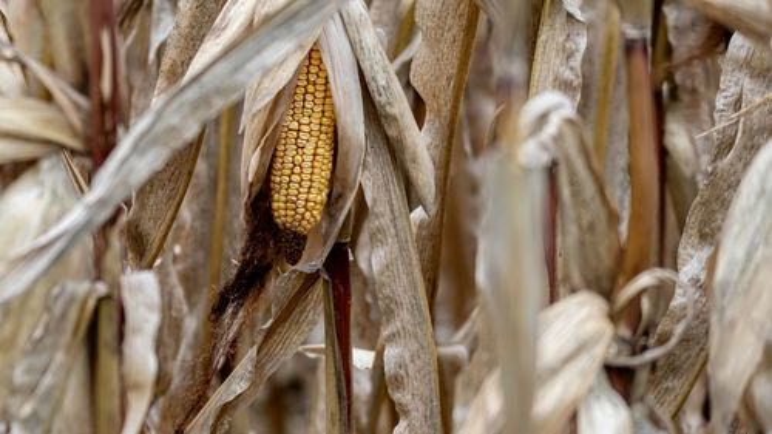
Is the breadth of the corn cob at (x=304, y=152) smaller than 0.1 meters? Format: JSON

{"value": true}

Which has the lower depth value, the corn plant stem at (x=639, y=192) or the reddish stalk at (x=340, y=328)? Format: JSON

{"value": "corn plant stem"}

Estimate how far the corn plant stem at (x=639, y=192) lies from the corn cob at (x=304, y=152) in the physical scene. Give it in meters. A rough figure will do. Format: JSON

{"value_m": 0.3}

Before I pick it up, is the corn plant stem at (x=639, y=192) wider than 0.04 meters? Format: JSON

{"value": false}

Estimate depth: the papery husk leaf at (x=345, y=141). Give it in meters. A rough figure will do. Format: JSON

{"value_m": 1.7}

